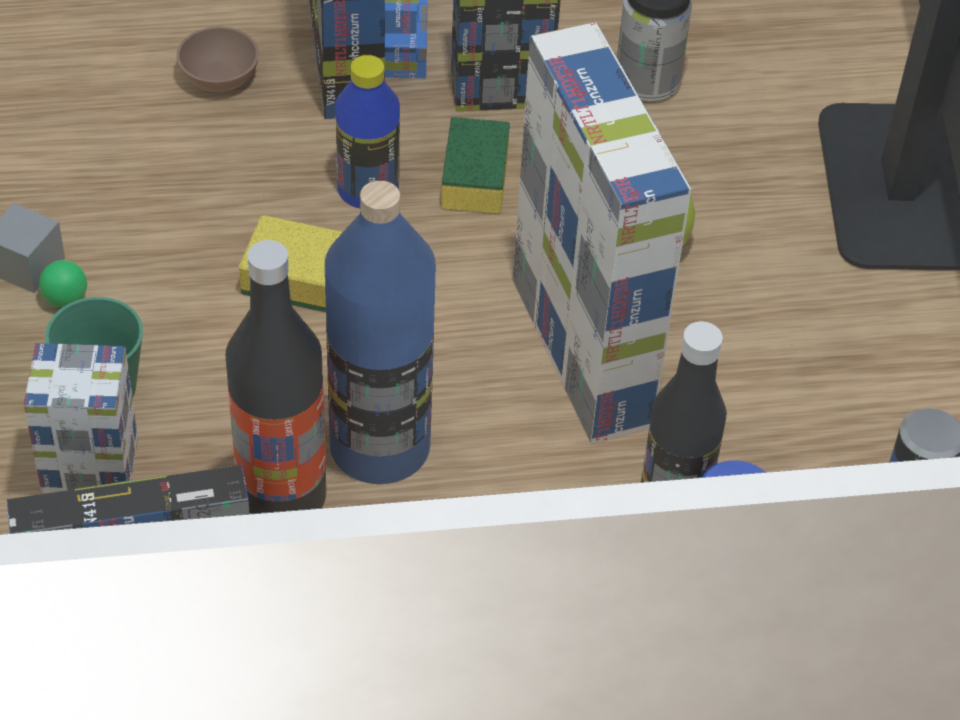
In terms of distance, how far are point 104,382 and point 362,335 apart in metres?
0.221

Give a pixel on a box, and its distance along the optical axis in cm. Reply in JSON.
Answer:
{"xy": [80, 416], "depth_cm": 173.0}

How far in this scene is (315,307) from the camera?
1955 mm

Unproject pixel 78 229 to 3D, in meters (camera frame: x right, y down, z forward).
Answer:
(-0.378, -0.123, 2.013)

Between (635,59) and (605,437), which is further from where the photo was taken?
(635,59)

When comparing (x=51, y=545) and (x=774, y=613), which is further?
(x=774, y=613)

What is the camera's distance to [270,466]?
1.734 m

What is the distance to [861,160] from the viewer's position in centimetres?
209.6

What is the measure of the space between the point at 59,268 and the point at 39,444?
0.224 meters

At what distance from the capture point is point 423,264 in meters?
1.667

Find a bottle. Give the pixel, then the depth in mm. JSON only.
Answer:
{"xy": [380, 341], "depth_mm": 1690}

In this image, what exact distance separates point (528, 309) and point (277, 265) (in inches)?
16.63

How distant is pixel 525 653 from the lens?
4.090 ft

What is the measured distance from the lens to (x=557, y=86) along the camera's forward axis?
5.649ft

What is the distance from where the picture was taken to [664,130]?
2127 millimetres

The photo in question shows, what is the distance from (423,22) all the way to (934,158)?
1.727 feet

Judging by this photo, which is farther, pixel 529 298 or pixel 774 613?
pixel 529 298

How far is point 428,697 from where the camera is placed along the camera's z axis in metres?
1.271

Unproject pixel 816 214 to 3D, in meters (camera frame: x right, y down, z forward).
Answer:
(0.324, -0.140, 2.061)
